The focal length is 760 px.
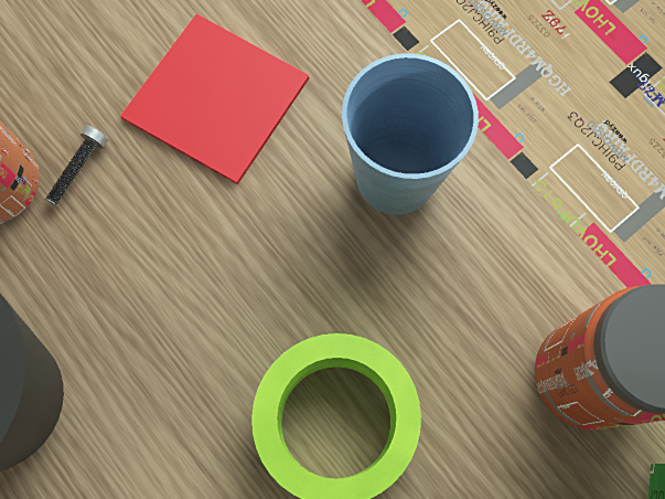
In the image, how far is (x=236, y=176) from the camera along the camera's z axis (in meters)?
0.57

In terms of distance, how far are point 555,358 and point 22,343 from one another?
31.8 cm

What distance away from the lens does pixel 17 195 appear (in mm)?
544

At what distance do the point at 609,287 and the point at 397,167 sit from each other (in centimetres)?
18.3

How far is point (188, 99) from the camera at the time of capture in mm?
588

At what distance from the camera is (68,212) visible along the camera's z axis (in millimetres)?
569

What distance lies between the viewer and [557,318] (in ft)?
1.80

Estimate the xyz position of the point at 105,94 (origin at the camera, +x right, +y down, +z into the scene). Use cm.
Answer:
(-17.5, -12.0, 59.6)

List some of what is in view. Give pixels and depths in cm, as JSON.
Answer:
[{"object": "bolt", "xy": [76, 162], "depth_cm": 56.6}, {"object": "tile", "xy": [215, 98], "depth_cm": 58.9}, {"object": "cup", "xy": [407, 129], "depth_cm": 56.3}]

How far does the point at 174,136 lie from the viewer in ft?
1.90

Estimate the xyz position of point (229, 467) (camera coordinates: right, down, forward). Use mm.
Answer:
(-70, 148, 519)

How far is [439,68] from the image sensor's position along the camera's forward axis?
0.49m

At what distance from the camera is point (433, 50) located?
1600mm

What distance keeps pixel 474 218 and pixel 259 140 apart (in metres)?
0.17

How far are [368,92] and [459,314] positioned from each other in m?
0.17
